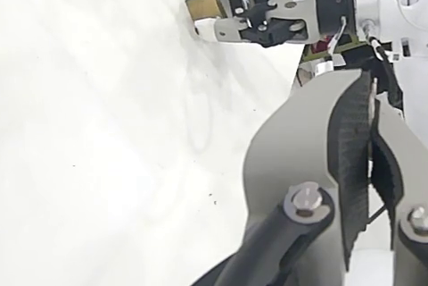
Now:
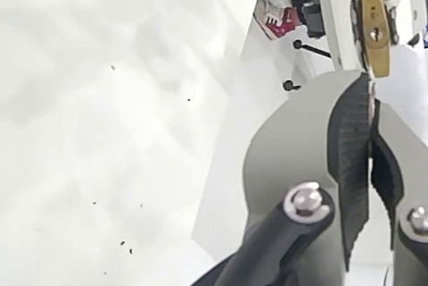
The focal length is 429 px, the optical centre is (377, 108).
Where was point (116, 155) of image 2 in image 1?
[208, 132]
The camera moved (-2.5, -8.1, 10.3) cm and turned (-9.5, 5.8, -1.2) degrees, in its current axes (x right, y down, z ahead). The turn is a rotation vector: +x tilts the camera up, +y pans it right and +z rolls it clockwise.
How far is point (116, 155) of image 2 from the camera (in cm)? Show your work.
In image 1: (208, 132)
Lens distortion: too large to triangulate
Depth: about 29.4 cm
